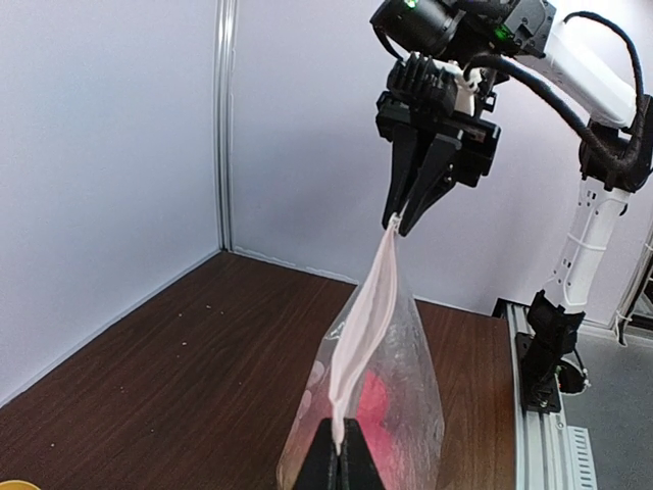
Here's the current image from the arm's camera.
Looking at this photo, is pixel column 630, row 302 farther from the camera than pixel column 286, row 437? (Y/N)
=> Y
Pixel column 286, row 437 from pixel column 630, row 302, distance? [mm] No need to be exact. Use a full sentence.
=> The direct distance between pixel column 286, row 437 and pixel column 630, row 302 works out to 752 millimeters.
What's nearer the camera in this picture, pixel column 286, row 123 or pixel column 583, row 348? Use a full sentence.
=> When pixel column 286, row 123 and pixel column 583, row 348 are compared by distance to the camera, the closer is pixel column 583, row 348.
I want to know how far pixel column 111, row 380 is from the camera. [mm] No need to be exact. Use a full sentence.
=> From the viewpoint of this photo, pixel column 111, row 380 is 431 millimeters away.
